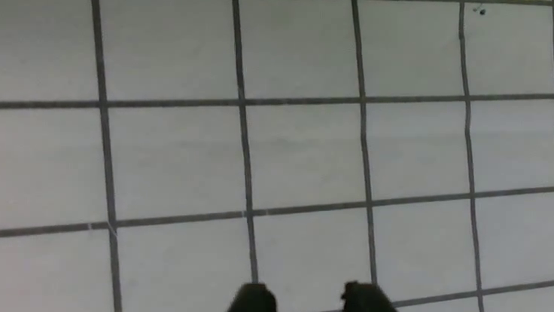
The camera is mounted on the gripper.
I need to know if the spot at pixel (399, 191) is closer than 0.6 metres to the camera. Yes or no?
Yes.
Is the distance from the camera to the spot at pixel (162, 75) smaller than the distance from the camera to the spot at pixel (469, 261)? Yes or no?
Yes.
Now find how far the spot at pixel (469, 261) is from the spot at pixel (456, 13).
0.104 metres.
Work out how far the spot at pixel (175, 257) is from the camera's viewpoint.
0.240 metres.
Tell me the distance from the camera to the spot at pixel (104, 9).
0.233 metres.
From this vantage point, how far off is the spot at pixel (456, 13)?
0.285 metres.
What's the z-distance of the spot at pixel (287, 190) from the camera?
0.255 metres.
Distance from the spot at pixel (287, 190) to the spot at pixel (162, 75)?
0.062 metres.
